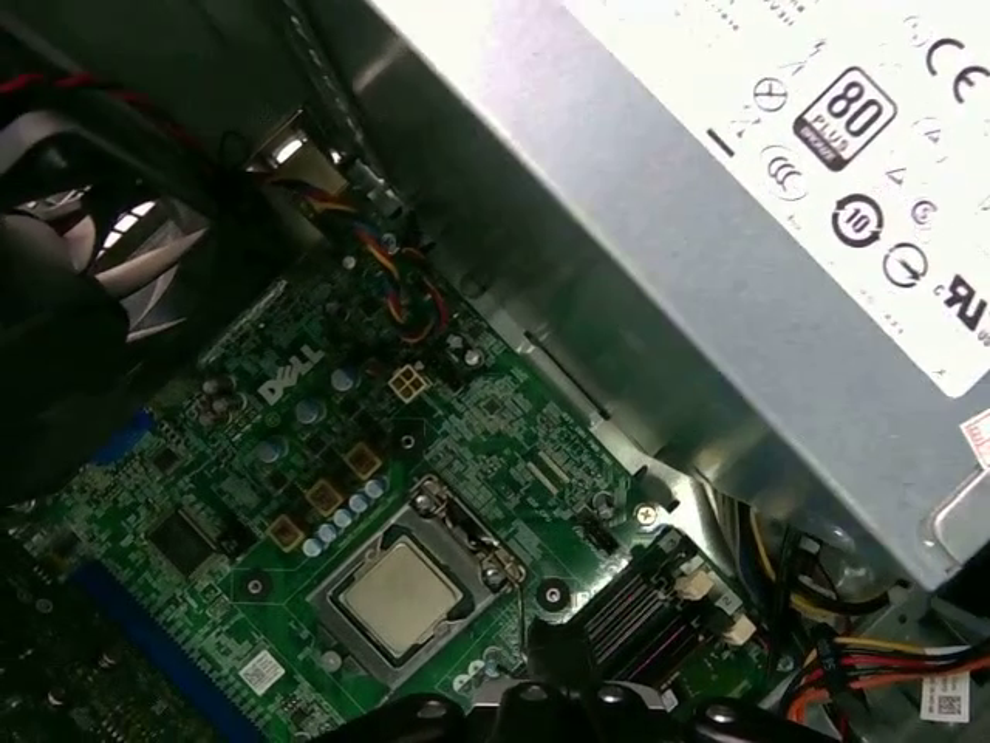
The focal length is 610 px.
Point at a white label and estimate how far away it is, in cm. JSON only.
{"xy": [263, 672], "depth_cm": 21.8}
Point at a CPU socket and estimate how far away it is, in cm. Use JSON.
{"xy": [430, 571], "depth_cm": 21.3}
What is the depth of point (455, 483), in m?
0.220
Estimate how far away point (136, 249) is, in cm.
16.4
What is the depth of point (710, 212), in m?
0.078
